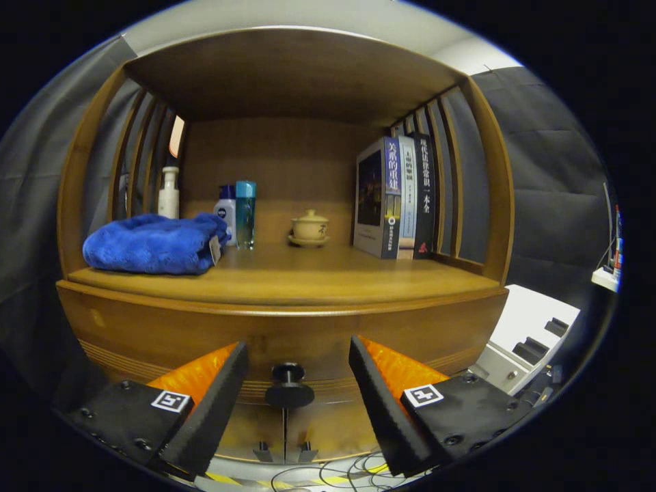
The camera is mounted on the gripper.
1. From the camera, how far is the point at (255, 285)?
The camera is 20.1 centimeters from the point at (255, 285).
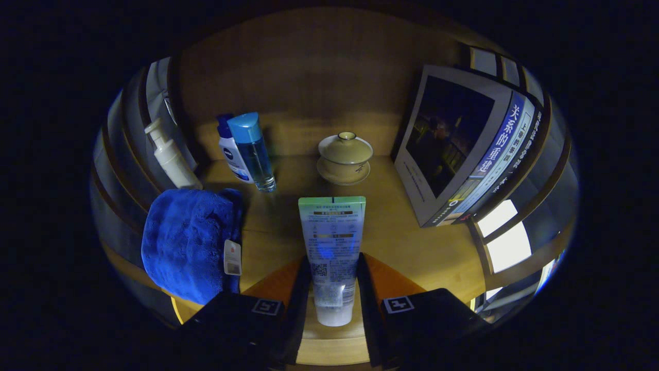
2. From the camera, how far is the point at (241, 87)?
The camera is 19.7 centimeters from the point at (241, 87).
